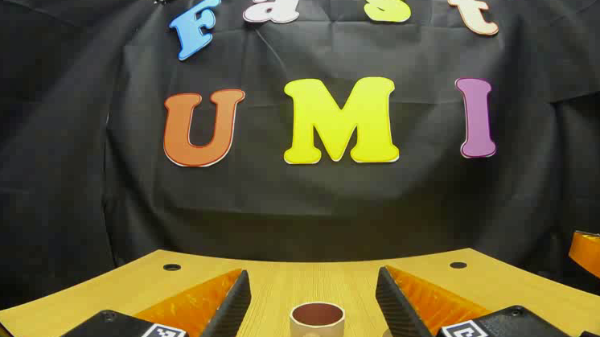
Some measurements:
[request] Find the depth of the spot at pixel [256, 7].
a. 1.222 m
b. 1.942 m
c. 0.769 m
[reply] c.
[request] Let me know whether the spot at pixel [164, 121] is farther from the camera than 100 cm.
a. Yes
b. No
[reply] b.
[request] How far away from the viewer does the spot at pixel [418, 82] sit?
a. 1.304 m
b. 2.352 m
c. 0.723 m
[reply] c.
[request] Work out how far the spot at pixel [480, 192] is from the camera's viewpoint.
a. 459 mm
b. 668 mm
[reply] b.
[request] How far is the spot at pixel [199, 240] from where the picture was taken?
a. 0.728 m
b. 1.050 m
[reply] a.
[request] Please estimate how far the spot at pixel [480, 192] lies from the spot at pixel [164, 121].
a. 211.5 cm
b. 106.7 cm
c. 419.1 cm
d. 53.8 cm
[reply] b.
